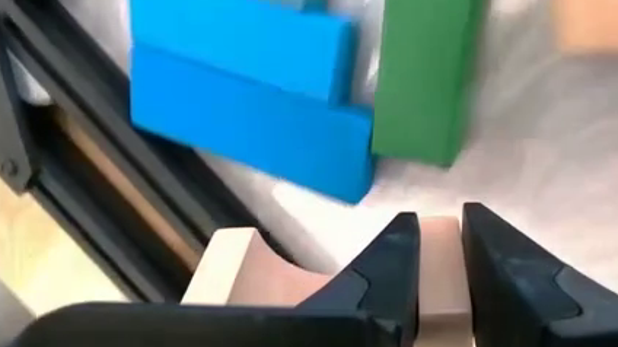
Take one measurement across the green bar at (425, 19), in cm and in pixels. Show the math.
Physical size ≈ 2.6 cm
Opposite edges: (386, 16), (481, 25)
Size in pixels = √((481 − 386)² + (25 − 16)²) = 95 px
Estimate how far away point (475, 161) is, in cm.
14.9
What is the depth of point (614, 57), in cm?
12.5
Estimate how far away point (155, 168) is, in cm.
17.6
